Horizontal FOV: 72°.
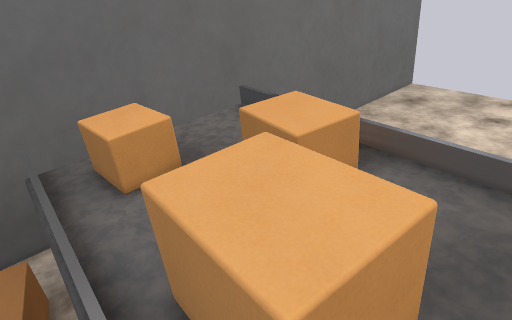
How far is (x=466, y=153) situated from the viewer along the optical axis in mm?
888

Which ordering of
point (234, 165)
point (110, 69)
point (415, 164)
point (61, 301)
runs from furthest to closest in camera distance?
point (110, 69) → point (61, 301) → point (415, 164) → point (234, 165)

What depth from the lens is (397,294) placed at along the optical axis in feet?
1.452

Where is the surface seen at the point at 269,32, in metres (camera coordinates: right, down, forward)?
(0.104, -0.982, 2.690)

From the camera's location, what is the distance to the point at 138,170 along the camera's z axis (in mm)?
1014

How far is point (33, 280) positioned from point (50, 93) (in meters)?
0.971

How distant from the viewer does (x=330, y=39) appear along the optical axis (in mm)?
3131

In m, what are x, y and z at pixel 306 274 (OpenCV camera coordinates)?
(0.050, 0.114, 0.349)

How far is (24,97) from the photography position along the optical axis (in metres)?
1.842

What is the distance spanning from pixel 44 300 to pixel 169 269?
1528 mm

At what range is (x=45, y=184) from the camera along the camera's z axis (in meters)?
1.120

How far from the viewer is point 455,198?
84.7 centimetres

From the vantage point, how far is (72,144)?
6.772 feet

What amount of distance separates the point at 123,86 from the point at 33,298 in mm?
1229

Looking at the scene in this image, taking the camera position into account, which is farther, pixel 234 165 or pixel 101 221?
pixel 101 221

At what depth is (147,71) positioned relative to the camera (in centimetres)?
220.2

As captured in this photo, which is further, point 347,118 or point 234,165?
point 347,118

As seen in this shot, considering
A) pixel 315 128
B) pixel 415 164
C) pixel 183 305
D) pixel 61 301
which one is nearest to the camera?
pixel 183 305

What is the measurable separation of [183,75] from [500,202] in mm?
1991

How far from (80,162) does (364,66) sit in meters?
3.052

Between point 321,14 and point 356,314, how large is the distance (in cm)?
297.4

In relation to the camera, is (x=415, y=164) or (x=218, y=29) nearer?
(x=415, y=164)

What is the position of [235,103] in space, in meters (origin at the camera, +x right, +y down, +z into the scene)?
(-0.159, -0.437, 2.705)
